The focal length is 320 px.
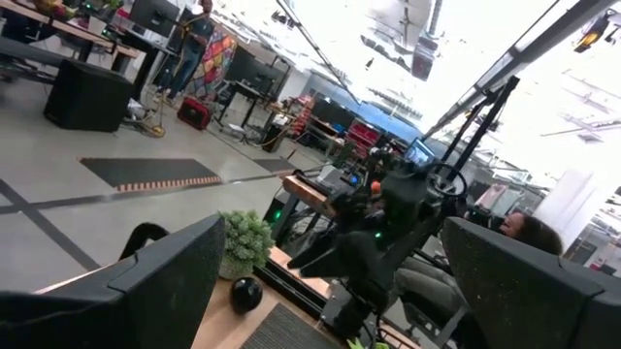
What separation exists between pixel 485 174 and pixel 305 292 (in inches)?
185.11

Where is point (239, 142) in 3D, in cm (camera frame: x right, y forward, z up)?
(-135.5, 581.2, 64.7)

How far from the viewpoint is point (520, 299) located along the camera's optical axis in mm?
73

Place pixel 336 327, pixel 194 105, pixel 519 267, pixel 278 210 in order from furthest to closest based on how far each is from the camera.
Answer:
1. pixel 194 105
2. pixel 278 210
3. pixel 336 327
4. pixel 519 267

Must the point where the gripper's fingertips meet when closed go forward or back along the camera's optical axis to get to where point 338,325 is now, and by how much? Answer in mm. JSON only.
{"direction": "forward", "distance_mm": 559}

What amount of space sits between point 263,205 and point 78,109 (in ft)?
6.712

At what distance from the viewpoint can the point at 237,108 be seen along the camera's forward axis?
5.843 meters

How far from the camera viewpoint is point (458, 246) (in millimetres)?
97

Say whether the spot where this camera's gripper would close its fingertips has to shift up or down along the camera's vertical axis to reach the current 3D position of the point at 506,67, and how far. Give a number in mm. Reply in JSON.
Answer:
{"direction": "up", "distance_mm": 855}

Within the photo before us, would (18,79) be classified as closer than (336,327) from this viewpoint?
No

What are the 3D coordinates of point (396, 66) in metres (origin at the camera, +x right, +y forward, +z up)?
(1.355, 5.052, 1.786)

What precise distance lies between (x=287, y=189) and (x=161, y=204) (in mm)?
1350

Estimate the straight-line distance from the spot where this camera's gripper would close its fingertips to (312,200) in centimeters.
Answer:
165.1

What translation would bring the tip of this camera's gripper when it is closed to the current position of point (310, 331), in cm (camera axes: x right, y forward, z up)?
(-1.3, 53.3, -29.8)

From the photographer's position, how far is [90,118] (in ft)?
10.050

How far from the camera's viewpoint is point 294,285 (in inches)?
29.39

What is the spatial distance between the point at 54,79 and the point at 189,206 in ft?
6.242

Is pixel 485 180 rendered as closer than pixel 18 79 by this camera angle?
No

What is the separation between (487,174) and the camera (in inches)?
182.65

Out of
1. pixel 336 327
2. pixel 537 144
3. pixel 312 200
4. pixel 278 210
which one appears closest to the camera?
pixel 336 327

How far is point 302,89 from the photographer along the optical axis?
5581mm

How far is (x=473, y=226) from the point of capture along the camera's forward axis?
9.5 centimetres

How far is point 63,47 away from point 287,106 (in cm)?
321.7

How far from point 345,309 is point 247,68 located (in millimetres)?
5503

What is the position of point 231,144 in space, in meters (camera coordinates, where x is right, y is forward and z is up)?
(-1.397, 5.415, 0.552)

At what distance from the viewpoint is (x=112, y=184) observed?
2.462m

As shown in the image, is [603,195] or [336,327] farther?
[603,195]
